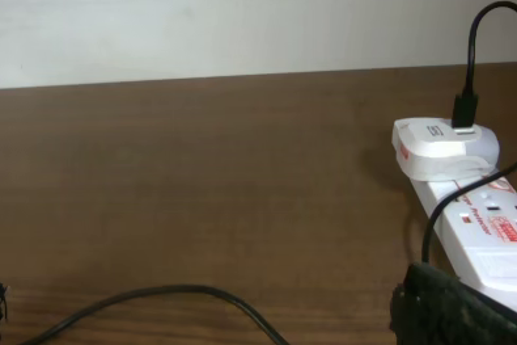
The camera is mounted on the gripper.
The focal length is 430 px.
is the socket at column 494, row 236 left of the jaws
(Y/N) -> N
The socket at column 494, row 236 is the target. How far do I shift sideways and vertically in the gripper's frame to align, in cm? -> right by 19.5 cm, down by 11.4 cm
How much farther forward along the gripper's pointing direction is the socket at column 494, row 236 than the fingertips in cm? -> 15.4 cm
